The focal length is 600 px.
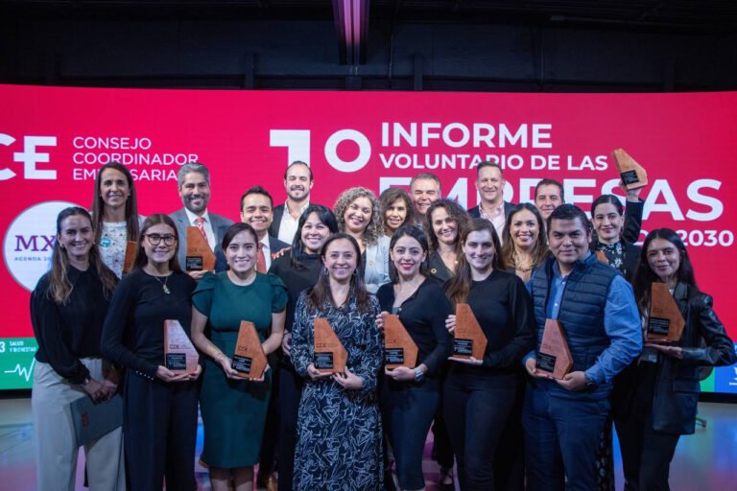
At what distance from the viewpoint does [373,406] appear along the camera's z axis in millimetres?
2785

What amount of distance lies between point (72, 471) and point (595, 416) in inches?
92.0

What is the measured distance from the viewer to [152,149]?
5.60m

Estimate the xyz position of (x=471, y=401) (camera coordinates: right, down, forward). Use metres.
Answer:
(0.48, 0.72, 2.80)

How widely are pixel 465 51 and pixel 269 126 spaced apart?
2748 mm

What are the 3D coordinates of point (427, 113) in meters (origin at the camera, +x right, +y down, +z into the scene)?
(0.55, -1.24, 5.68)

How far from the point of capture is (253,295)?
2850 millimetres

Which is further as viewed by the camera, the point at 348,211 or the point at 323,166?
the point at 323,166

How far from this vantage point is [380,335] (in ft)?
9.20

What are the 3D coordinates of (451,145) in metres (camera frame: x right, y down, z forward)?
(0.78, -0.94, 5.69)

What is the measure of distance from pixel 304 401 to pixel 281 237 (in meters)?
1.66

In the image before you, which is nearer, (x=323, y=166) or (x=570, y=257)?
(x=570, y=257)

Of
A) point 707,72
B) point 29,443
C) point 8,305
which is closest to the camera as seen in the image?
point 29,443

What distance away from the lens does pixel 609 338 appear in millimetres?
2586

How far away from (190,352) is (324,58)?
5.03 meters

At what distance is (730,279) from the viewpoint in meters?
5.62

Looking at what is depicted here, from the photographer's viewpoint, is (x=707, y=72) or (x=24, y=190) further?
(x=707, y=72)

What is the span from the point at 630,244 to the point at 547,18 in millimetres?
4336

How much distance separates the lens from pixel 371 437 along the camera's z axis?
274cm

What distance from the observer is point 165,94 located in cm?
557

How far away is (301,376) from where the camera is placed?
2.85m

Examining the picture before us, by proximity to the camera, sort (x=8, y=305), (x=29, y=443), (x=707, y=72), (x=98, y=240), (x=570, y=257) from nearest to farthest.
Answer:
1. (x=570, y=257)
2. (x=98, y=240)
3. (x=29, y=443)
4. (x=8, y=305)
5. (x=707, y=72)

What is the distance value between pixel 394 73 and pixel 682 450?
475cm
